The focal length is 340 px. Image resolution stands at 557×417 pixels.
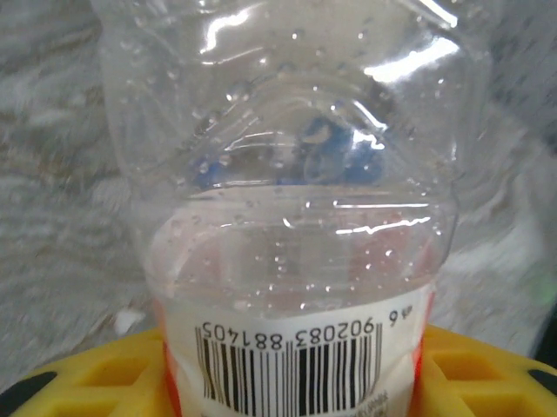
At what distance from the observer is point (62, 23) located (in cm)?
39.3

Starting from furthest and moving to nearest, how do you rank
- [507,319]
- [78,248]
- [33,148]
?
1. [507,319]
2. [33,148]
3. [78,248]

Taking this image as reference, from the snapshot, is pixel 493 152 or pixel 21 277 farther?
pixel 493 152

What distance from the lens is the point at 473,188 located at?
1.439 ft

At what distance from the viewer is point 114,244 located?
0.297 metres

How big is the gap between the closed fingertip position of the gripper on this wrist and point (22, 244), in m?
0.286

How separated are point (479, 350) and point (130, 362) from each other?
75 millimetres

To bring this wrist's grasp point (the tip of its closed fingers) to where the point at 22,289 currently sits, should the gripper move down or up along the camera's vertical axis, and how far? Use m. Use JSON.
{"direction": "down", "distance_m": 0.028}

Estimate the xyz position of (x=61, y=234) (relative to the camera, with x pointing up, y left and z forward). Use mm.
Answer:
(-22, 190, 290)

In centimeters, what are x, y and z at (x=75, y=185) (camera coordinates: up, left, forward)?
(2.2, 19.1, 31.2)

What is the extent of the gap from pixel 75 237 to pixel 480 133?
52.7cm

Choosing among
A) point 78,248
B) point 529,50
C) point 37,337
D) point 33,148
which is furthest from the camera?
point 529,50

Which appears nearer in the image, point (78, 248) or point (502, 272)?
point (78, 248)

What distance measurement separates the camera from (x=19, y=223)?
0.286 meters

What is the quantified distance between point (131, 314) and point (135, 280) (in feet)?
0.092

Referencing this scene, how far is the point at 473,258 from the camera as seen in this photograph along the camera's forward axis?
0.389 m

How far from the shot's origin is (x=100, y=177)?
32.1 centimetres

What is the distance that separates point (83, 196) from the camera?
12.18 inches

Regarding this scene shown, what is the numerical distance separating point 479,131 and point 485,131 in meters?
0.012

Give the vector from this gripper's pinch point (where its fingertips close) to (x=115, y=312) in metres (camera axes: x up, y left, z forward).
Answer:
(-0.049, 0.137, 0.181)

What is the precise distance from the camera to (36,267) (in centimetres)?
27.4

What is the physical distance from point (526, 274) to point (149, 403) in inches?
18.09

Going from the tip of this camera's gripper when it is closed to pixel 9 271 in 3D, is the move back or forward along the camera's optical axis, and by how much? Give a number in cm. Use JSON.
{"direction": "forward", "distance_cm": 17.5}

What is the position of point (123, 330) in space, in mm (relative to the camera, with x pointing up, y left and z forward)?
(-97, 127, 270)

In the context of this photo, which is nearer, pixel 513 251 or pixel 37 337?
pixel 37 337

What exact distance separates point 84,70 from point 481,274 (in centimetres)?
49.6

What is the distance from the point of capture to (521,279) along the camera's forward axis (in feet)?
1.289
